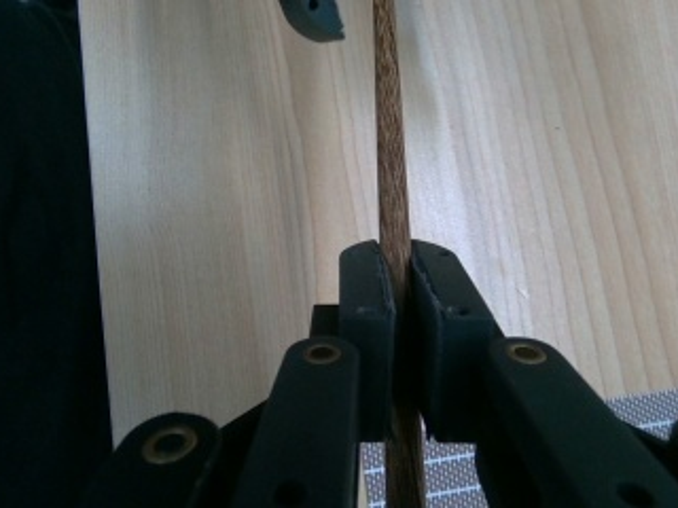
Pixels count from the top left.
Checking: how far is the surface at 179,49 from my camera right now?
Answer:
0.205 m.
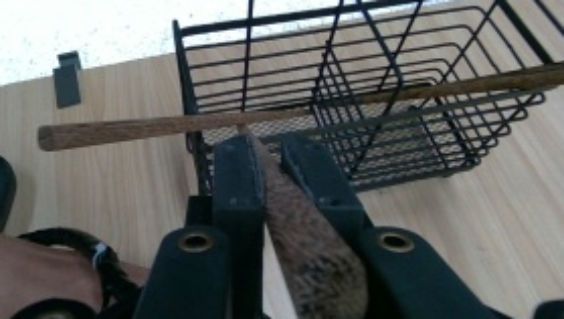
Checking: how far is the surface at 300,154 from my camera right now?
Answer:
0.103 m.
